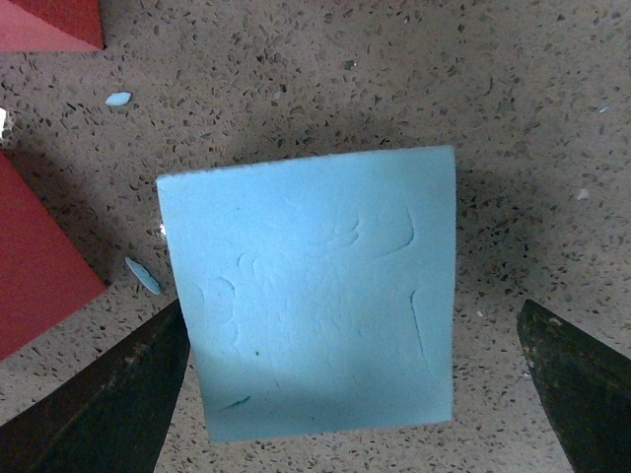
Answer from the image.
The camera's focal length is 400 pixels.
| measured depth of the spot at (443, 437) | 152 mm. |
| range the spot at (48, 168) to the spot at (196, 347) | 89 mm. |
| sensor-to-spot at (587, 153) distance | 132 mm. |
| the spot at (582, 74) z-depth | 127 mm. |
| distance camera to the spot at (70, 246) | 127 mm. |
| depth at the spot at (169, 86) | 123 mm. |
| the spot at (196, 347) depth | 78 mm. |
